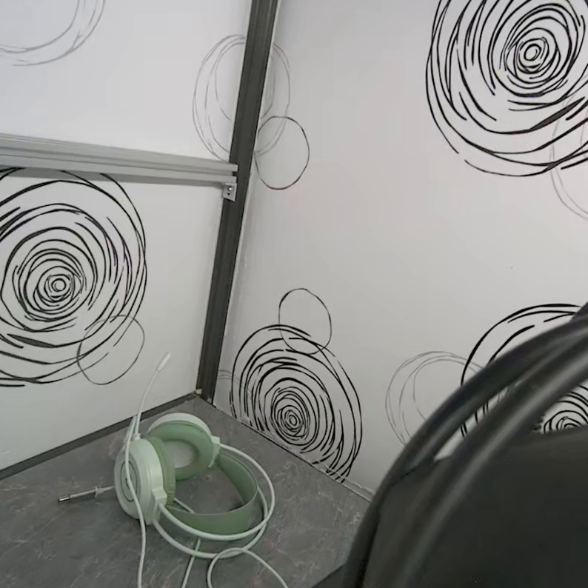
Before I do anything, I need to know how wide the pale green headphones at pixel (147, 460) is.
20.5 centimetres.
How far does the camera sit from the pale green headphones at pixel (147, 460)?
65.6 centimetres.
